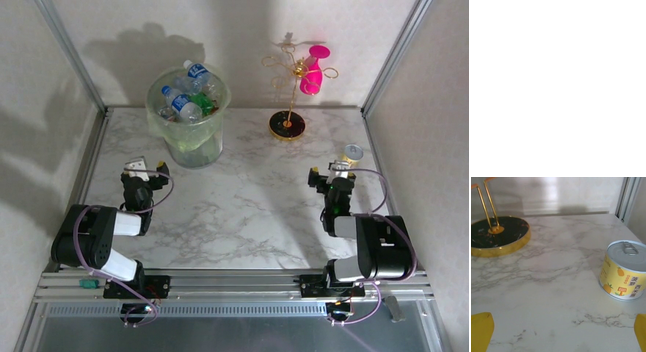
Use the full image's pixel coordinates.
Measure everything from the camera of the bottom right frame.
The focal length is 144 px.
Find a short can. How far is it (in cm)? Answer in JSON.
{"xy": [630, 270], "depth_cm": 18.3}
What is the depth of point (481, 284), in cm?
23.7
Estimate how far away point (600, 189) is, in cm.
44.3
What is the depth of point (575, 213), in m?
0.481
